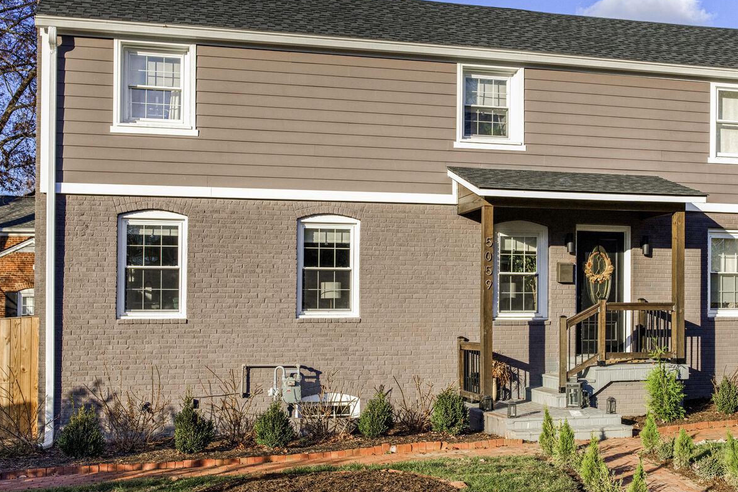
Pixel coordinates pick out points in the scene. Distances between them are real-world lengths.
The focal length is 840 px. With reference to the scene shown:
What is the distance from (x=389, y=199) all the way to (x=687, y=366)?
5543mm

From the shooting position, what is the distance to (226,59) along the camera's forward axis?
12.5 m

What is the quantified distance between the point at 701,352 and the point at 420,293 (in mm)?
4972

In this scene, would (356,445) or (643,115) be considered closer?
(356,445)

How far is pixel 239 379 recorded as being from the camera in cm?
1232

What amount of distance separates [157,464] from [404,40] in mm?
6991

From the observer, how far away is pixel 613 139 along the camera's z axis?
44.9 ft

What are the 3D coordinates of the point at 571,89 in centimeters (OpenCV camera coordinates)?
(329, -254, 1352)

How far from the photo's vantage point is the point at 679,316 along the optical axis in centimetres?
1274

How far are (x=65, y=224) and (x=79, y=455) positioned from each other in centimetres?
314

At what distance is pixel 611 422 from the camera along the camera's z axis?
38.5 feet

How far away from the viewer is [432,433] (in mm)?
11868

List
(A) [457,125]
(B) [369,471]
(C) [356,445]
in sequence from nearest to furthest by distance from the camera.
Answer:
(B) [369,471], (C) [356,445], (A) [457,125]

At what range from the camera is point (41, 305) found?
12.3m

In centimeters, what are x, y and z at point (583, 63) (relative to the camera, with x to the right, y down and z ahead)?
(346, -295, 1342)

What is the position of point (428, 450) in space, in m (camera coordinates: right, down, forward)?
(0.77, 2.65, 10.94)

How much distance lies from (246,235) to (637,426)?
21.2 feet

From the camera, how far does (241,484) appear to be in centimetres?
856

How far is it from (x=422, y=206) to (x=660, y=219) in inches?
164

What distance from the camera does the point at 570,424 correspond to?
38.3 ft

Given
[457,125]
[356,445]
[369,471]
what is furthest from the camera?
[457,125]

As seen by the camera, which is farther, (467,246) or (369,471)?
(467,246)
